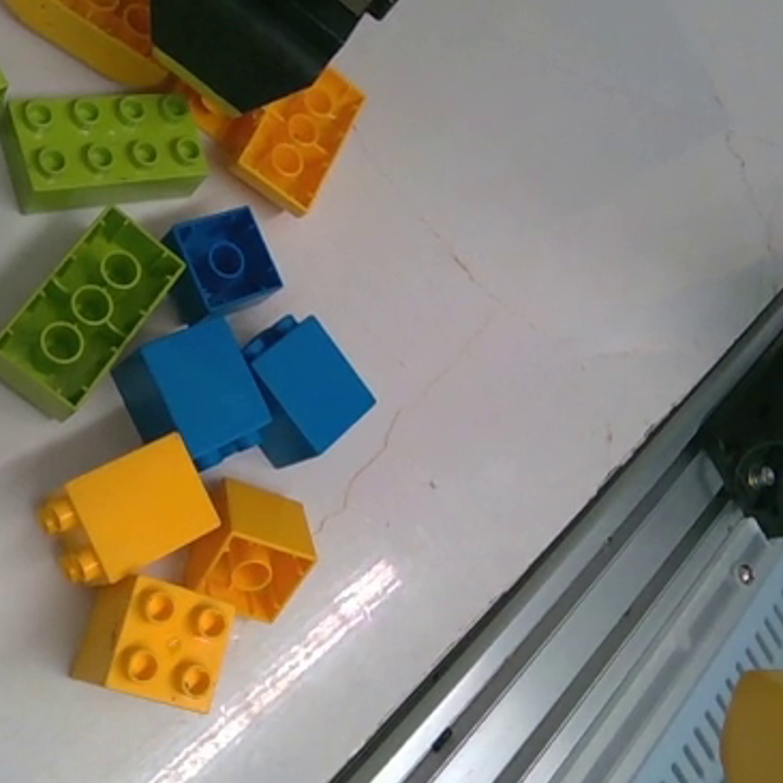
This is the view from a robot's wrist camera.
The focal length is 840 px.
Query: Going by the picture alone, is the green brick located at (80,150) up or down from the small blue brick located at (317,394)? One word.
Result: up
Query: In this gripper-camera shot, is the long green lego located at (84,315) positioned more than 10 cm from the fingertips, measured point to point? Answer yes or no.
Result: yes
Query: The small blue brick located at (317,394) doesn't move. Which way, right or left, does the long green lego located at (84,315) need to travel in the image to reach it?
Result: right
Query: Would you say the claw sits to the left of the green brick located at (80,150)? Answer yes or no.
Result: no
